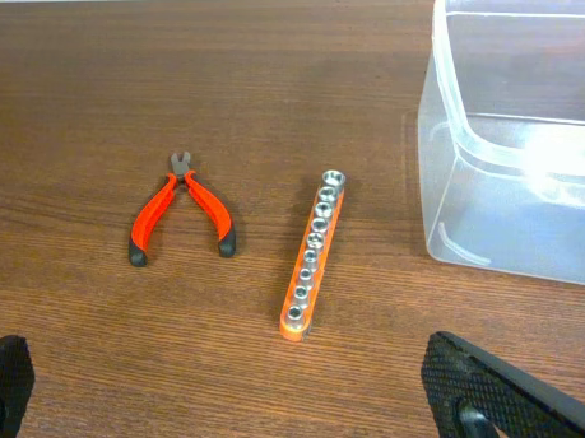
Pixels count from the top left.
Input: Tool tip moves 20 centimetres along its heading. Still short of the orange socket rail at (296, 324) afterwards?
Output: Nope
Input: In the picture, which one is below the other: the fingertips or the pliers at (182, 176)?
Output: The fingertips
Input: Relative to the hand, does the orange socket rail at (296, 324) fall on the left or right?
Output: Right
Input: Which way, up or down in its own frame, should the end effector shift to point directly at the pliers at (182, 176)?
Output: Down
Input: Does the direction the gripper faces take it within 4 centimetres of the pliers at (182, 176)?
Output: Nope
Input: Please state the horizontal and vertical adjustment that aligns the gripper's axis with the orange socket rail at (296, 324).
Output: Right 0.04 metres and down 0.08 metres
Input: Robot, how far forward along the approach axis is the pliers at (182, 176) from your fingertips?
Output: 0.23 metres
